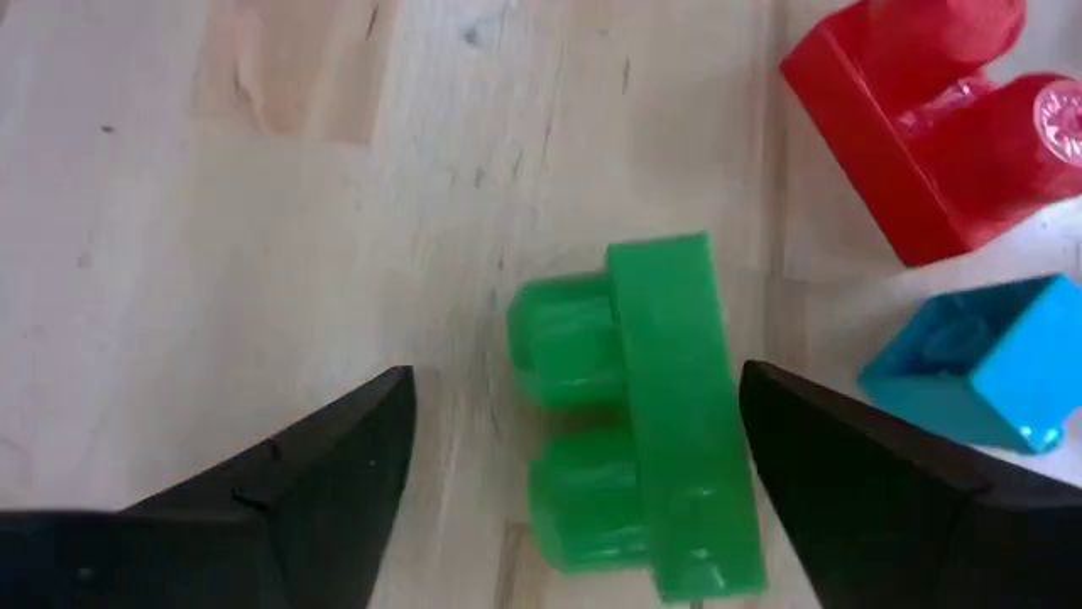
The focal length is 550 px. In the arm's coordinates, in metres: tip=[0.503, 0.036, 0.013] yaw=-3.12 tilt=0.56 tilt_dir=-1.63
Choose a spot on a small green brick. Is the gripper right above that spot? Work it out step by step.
Small green brick: at (639, 406)
Spot straight below the gripper: (590, 392)
Error right in the picture: about 0.008 m
Error up in the picture: about -0.003 m
Picture right, in the arm's axes = (cos(yaw), sin(yaw)) = (cos(-3.12), sin(-3.12)) = (-1.000, -0.022)
Picture up, in the arm's axes = (-sin(yaw), cos(yaw)) = (0.022, -1.000)
Move = error right * picture right + error up * picture up = 0.008 * (-1.000, -0.022) + (-0.003) * (0.022, -1.000) = (-0.008, 0.003) m
Target = tip + move = (0.503, 0.036) + (-0.008, 0.003) = (0.495, 0.039) m
Length of the move = sqrt((-0.008)^2 + 0.003^2) = 0.009 m
Lined up (within 0.02 m)? 0.009 < 0.02, so yes
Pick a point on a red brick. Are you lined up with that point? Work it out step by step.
Red brick: at (939, 117)
Spot straight below the gripper: (590, 392)
Error right in the picture: about 0.080 m
Error up in the picture: about 0.061 m
Picture right, in the arm's axes = (cos(yaw), sin(yaw)) = (cos(-3.12), sin(-3.12)) = (-1.000, -0.022)
Picture up, in the arm's axes = (-sin(yaw), cos(yaw)) = (0.022, -1.000)
Move = error right * picture right + error up * picture up = 0.080 * (-1.000, -0.022) + 0.061 * (0.022, -1.000) = (-0.079, -0.063) m
Target = tip + move = (0.503, 0.036) + (-0.079, -0.063) = (0.424, -0.027) m
Length of the move = sqrt((-0.079)^2 + (-0.063)^2) = 0.101 m
Lined up (within 0.02 m)? 0.101 >= 0.02, so no
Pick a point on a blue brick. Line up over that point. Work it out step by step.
Blue brick: at (991, 359)
Spot straight below the gripper: (590, 392)
Error right in the picture: about 0.078 m
Error up in the picture: about 0.006 m
Picture right, in the arm's axes = (cos(yaw), sin(yaw)) = (cos(-3.12), sin(-3.12)) = (-1.000, -0.022)
Picture up, in the arm's axes = (-sin(yaw), cos(yaw)) = (0.022, -1.000)
Move = error right * picture right + error up * picture up = 0.078 * (-1.000, -0.022) + 0.006 * (0.022, -1.000) = (-0.078, -0.008) m
Target = tip + move = (0.503, 0.036) + (-0.078, -0.008) = (0.425, 0.028) m
Length of the move = sqrt((-0.078)^2 + (-0.008)^2) = 0.078 m
Lined up already (within 0.02 m)? 0.078 >= 0.02, so no
